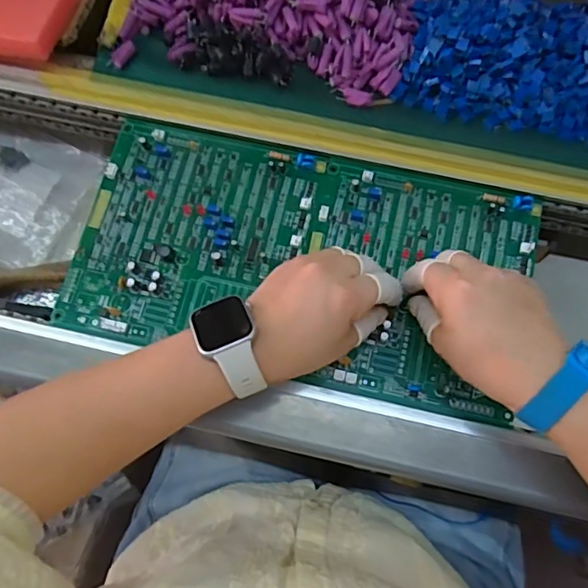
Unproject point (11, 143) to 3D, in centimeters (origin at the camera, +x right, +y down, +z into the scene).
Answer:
(-28.5, -15.1, 56.0)

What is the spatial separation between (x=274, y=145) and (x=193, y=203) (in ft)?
0.28

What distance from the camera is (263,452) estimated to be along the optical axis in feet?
1.77

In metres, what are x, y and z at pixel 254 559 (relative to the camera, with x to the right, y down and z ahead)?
(-0.025, 0.175, 0.348)

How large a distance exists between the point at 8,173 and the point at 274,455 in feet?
1.27

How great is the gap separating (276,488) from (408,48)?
41.0 cm

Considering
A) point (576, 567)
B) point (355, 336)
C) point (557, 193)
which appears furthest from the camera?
point (576, 567)

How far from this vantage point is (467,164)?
429 mm

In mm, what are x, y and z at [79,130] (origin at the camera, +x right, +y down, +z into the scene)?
(-199, -152, 514)

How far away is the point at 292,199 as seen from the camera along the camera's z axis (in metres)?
0.44

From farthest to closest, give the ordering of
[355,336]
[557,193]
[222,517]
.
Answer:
[222,517], [557,193], [355,336]

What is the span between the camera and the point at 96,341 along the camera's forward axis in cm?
41.1

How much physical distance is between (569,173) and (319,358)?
0.26 m

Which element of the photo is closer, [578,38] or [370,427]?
[370,427]

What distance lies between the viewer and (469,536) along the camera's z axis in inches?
19.69

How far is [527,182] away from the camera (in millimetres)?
423

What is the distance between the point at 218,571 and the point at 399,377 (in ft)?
0.59

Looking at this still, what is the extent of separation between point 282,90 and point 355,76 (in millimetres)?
63

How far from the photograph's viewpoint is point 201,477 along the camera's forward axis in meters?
0.53

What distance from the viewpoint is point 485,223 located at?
424 mm

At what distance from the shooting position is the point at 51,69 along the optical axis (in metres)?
0.47
